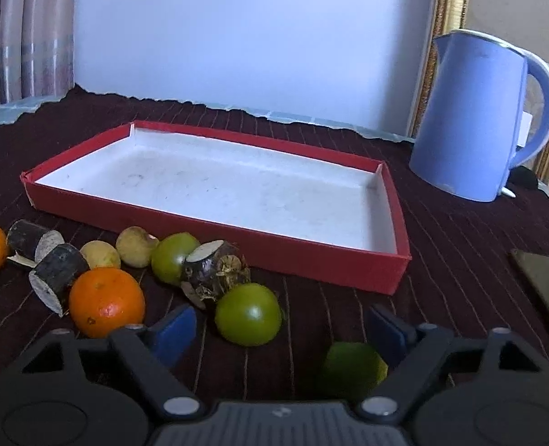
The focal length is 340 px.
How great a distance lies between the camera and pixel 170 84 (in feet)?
3.149

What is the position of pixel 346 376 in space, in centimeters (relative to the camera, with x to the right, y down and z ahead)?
(2.8, 6.1, 12.3)

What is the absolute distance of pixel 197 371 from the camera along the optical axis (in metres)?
0.149

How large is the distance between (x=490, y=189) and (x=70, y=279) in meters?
0.485

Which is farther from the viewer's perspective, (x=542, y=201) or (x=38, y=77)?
(x=38, y=77)

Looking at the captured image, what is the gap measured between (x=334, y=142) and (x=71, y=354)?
0.497m

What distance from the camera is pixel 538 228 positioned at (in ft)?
1.154

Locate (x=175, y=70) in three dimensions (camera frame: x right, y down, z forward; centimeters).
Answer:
(-30.4, -46.8, 93.5)

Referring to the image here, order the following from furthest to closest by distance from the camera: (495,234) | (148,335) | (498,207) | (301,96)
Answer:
(301,96)
(498,207)
(495,234)
(148,335)

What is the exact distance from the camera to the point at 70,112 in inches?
21.38

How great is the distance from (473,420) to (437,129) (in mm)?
442

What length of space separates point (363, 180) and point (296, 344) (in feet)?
0.776

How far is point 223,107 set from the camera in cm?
64.7

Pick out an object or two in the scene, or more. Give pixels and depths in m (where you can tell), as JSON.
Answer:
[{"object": "red tray", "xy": [219, 234]}, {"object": "blue kettle", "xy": [477, 121], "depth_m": 0.368}, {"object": "round green fruit", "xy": [248, 314], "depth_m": 0.159}]

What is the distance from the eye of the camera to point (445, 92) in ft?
1.282

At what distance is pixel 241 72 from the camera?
88.9 centimetres

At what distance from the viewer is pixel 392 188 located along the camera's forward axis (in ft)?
0.971

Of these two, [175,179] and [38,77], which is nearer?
[175,179]
